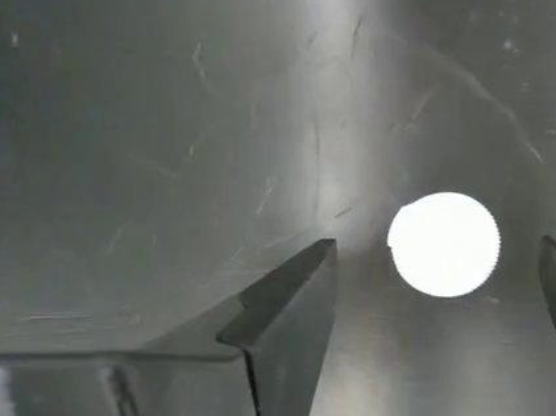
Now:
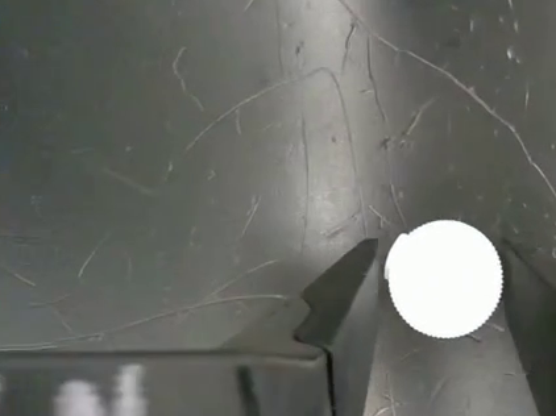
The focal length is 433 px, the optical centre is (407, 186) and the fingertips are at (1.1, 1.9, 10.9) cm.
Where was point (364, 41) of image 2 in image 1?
[371, 33]
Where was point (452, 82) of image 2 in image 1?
[454, 71]
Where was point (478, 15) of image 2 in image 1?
[478, 9]
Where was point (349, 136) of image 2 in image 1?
[358, 122]
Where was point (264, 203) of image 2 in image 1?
[278, 184]
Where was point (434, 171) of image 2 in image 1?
[437, 153]
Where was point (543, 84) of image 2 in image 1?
[540, 72]
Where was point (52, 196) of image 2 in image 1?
[75, 180]
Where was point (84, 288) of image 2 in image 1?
[111, 264]
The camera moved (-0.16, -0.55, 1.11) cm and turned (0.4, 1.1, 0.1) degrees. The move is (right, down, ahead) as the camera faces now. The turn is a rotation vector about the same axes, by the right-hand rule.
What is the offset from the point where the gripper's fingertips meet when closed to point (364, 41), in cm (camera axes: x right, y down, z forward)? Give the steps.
Match in image 1: (371, 33)
Lens distortion: small
Without the rotation = (371, 33) rotated by (-0.4, -1.1, -0.1) degrees = (362, 36)
Disparity in y = 36 - 41 = -5 px, too small to triangulate
Depth ≈ 16.8 cm
Right of the camera = (x - centre x) * depth / focal length = (364 - 407) * 16.8 / 433 = -1.7 cm
Down from the camera = (y - centre y) * depth / focal length = (41 - 186) * 16.8 / 433 = -5.6 cm
Offset = (right, down, depth) - fingertips = (-1.7, -5.6, 16.8) - (1.1, 1.9, 10.9) = (-2.8, -7.5, 5.9) cm
Would closing now pinch that exact spot? no
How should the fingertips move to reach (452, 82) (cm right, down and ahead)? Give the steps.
Match in image 1: (454, 71)
Lens distortion: small
Without the rotation = (454, 71) rotated by (-0.4, -1.1, -0.1) degrees = (445, 74)
Disparity in y = 74 - 82 = -8 px, too small to triangulate
Depth ≈ 16.7 cm
Right of the camera = (x - centre x) * depth / focal length = (452 - 407) * 16.7 / 433 = 1.7 cm
Down from the camera = (y - centre y) * depth / focal length = (82 - 186) * 16.7 / 433 = -4.0 cm
Offset = (right, down, depth) - fingertips = (1.7, -4.0, 16.7) - (1.1, 1.9, 10.9) = (0.6, -5.9, 5.8) cm
Would closing now pinch that exact spot? no
